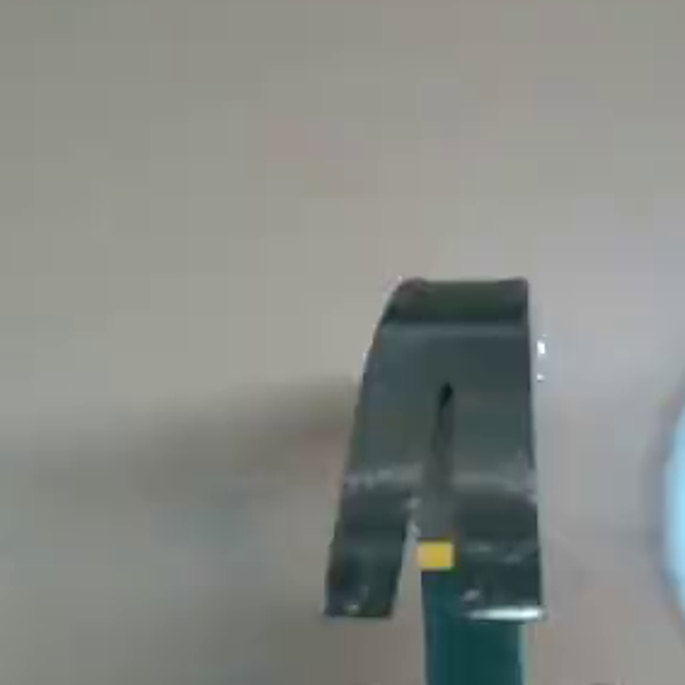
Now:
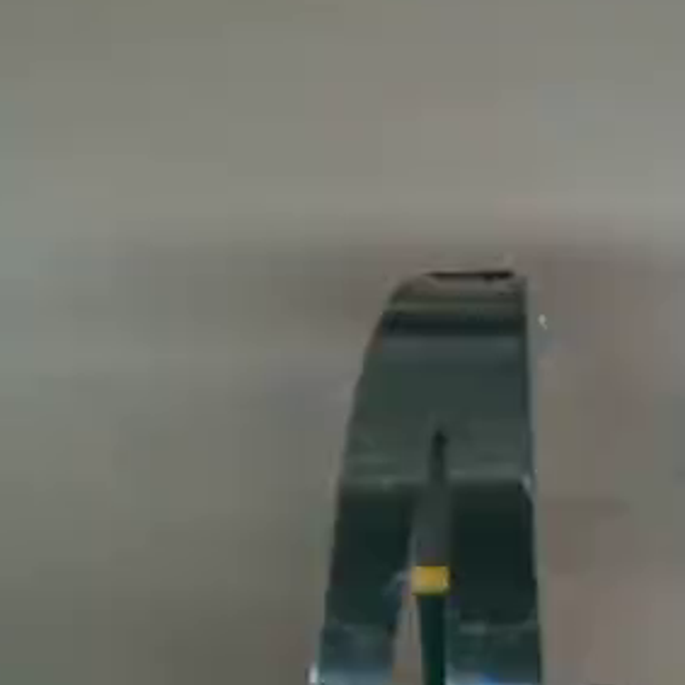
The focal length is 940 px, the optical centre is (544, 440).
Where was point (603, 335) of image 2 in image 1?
[533, 396]
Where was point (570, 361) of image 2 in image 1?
hidden
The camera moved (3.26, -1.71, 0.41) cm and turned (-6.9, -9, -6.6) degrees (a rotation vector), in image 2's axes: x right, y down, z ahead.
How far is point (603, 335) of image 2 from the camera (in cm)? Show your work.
Same point in image 1: (533, 396)
Lens distortion: small
Corrected for the turn = (533, 396) rotated by (6.9, 9, 6.6) degrees = (694, 288)
Disparity in x = 694 − 603 = 91 px
Pixels from centre = 694 − 544 = 150 px
Depth = (focal length × move right − pixels from centre × move ahead) / disparity = (940 × 3.26 − 150 × 0.41) / 91 = (3064.4 − 61.5) / 91 = 3002.9 / 91 = 33.0 cm
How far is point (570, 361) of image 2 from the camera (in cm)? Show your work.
Same point in image 1: hidden, so can't triangulate
Depth by eye ≈ 33.2 cm
